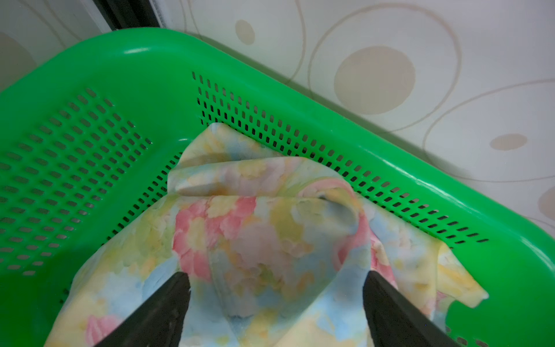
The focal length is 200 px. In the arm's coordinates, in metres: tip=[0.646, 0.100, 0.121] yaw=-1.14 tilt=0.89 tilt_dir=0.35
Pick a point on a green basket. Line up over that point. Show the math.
Green basket: at (120, 75)
Where the gripper would land: (271, 284)
Gap right in the image: about -0.116 m
Gap up in the image: about 0.133 m
Image right, in the arm's axes = (cos(yaw), sin(yaw)) = (cos(-1.14), sin(-1.14)) = (0.418, -0.909)
Image up, in the arm's axes = (-sin(yaw), cos(yaw)) = (0.909, 0.418)
Move = gap right * image right + gap up * image up = -0.116 * (0.418, -0.909) + 0.133 * (0.909, 0.418) = (0.072, 0.161) m
New position = tip + move = (0.646, 0.100) + (0.072, 0.161) = (0.718, 0.261) m
Distance to move = sqrt(0.072^2 + 0.161^2) = 0.176 m
Already lined up (within 0.02 m)? 0.176 >= 0.02, so no
